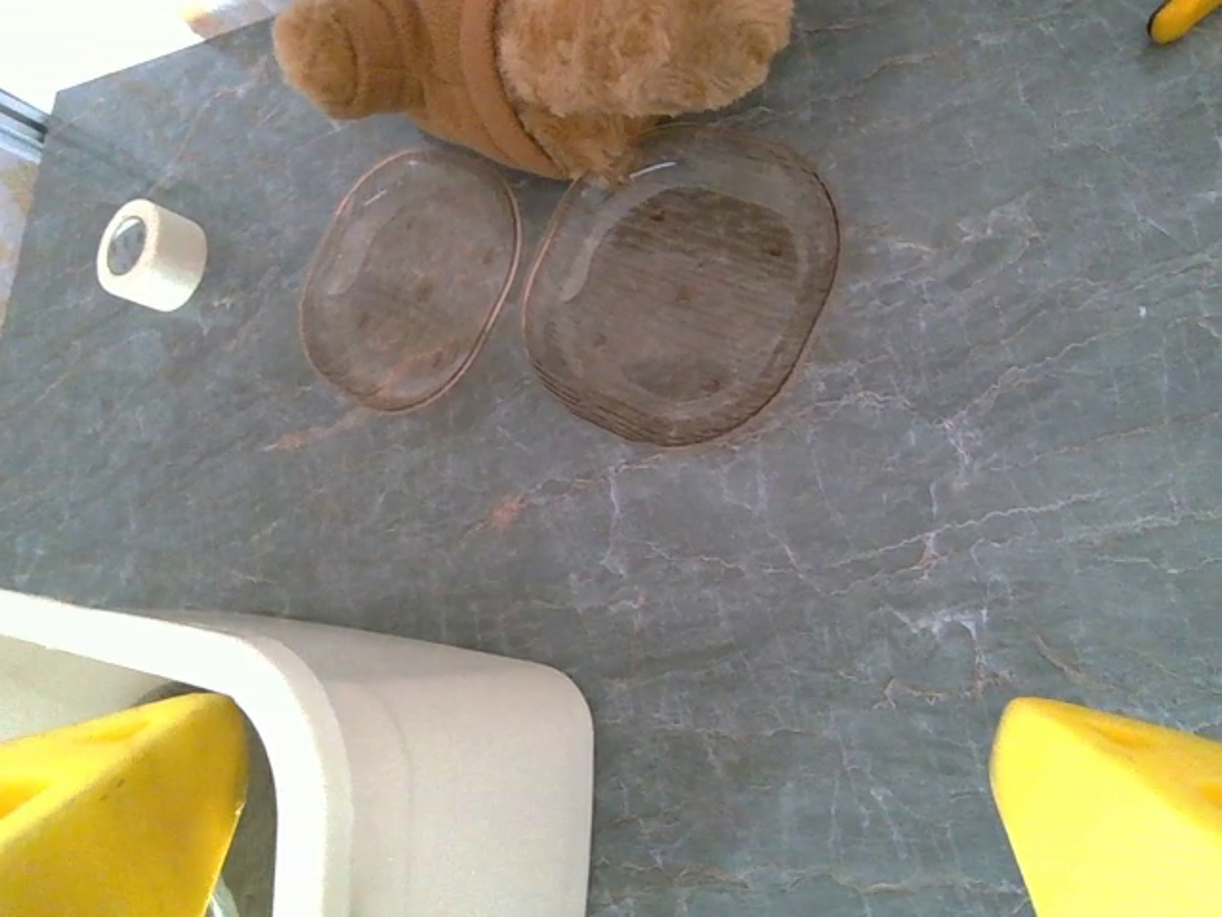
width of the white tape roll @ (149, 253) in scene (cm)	7
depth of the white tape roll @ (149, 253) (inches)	19
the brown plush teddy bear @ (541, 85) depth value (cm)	30
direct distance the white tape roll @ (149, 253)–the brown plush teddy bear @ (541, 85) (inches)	13
